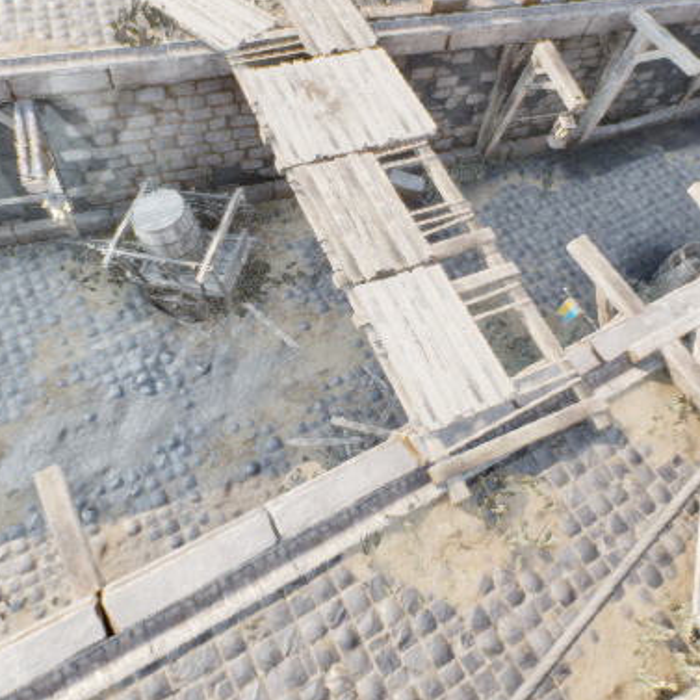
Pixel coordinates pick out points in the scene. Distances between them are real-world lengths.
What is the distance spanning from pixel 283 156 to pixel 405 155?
515cm

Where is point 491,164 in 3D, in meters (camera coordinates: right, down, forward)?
(3.28, -4.37, 13.68)

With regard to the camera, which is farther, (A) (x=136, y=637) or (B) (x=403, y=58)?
(B) (x=403, y=58)

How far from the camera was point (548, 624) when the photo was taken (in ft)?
20.8

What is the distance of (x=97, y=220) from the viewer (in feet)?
36.6

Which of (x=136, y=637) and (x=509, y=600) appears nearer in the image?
(x=136, y=637)

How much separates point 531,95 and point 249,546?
11299 mm

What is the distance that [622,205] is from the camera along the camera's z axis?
45.3 ft

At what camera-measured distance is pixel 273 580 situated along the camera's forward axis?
609cm

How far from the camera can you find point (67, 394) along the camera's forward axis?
32.8 ft

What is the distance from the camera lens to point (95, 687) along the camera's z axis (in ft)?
18.0

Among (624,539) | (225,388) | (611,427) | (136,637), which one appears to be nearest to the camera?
(136,637)

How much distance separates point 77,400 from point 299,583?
19.0ft

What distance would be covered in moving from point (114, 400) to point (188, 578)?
500 centimetres

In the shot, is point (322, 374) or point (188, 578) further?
point (322, 374)

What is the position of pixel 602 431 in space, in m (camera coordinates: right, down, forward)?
(3.11, 0.98, 7.43)

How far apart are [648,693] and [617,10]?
11752mm

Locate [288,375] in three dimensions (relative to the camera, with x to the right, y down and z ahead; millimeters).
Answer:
(-1110, 436, 10718)

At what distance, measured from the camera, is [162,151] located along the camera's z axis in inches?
422

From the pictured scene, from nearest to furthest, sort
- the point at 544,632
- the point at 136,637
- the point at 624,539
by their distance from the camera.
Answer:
the point at 136,637, the point at 544,632, the point at 624,539

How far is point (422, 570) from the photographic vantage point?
6.40 meters

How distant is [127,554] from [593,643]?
254 inches

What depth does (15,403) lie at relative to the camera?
32.1 feet
